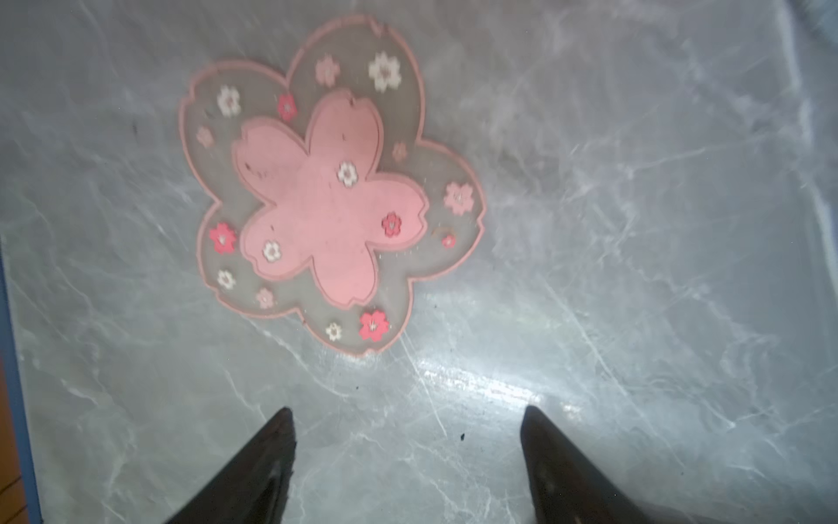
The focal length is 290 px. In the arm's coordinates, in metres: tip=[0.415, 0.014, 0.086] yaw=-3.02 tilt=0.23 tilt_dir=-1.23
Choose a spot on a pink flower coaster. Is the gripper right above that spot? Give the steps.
Pink flower coaster: at (317, 199)
Where the gripper would land: (412, 320)
Gap right in the picture: about -0.048 m
Gap up in the picture: about 0.062 m
Picture right, in the arm's axes = (cos(yaw), sin(yaw)) = (cos(-3.02), sin(-3.02)) = (-0.993, -0.121)
Picture up, in the arm's axes = (-sin(yaw), cos(yaw)) = (0.121, -0.993)
Move = gap right * picture right + gap up * picture up = -0.048 * (-0.993, -0.121) + 0.062 * (0.121, -0.993) = (0.055, -0.056) m
Target = tip + move = (0.415, 0.014) + (0.055, -0.056) = (0.470, -0.042) m
Length of the move = sqrt(0.055^2 + (-0.056)^2) = 0.078 m
Lined up (within 0.02 m)? 0.078 >= 0.02, so no
